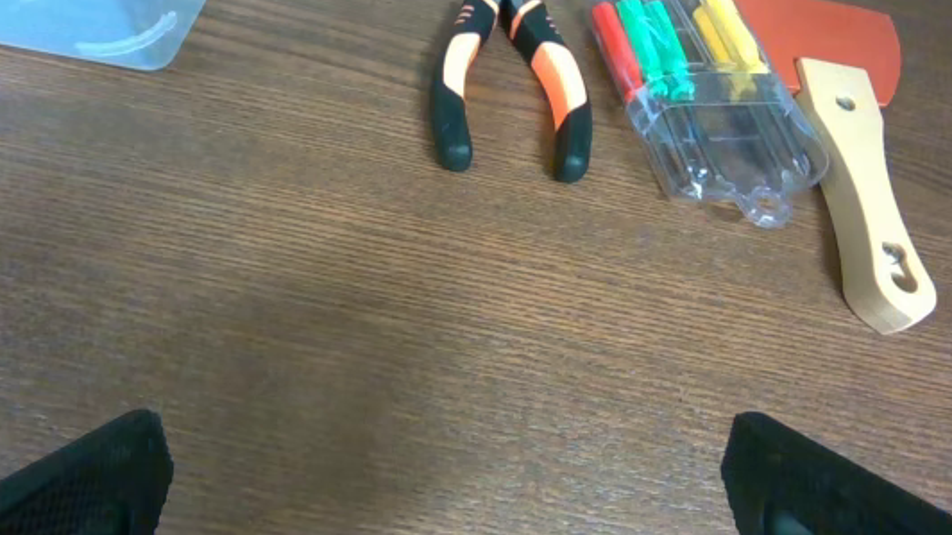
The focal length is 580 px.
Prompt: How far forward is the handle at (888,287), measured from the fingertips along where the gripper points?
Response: 113 millimeters.

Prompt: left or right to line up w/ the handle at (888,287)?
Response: Right.

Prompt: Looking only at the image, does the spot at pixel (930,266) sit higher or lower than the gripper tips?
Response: Higher.

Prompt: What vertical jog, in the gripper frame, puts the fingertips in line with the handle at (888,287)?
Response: Down by 36 millimeters.

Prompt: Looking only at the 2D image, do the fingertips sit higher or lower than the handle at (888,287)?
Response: Lower.

